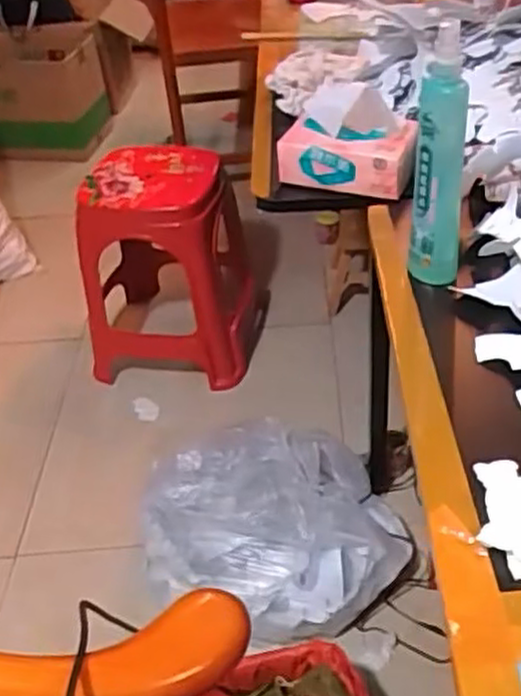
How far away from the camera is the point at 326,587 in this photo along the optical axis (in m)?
1.179

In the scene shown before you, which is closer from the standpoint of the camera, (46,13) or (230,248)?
(230,248)

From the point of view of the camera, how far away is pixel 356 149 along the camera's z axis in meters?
0.745

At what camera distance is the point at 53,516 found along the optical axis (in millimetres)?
1423

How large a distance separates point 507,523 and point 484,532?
0.051 feet

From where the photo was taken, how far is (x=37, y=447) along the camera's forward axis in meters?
1.576

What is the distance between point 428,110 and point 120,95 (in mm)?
2068

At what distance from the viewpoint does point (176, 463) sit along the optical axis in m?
1.245

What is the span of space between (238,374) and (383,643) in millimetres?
713

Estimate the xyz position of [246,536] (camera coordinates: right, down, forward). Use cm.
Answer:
(-1.7, 30.1, 119.2)

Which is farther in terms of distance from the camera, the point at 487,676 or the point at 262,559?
the point at 262,559

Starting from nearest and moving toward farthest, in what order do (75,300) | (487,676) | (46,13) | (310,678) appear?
(487,676)
(310,678)
(75,300)
(46,13)

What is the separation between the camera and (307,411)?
1.665 meters

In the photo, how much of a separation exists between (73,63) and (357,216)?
917 millimetres

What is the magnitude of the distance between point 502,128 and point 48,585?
1064 millimetres

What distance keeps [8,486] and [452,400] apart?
3.774ft

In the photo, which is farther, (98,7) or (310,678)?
(98,7)

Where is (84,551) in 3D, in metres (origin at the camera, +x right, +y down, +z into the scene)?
(-0.302, 0.358, 1.351)

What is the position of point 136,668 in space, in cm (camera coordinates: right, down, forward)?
(-7.8, 21.0, 50.0)

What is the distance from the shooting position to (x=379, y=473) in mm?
1454

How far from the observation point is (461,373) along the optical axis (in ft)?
1.870

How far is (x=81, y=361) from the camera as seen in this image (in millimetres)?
1745

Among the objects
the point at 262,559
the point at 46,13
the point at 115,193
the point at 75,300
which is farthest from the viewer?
the point at 46,13
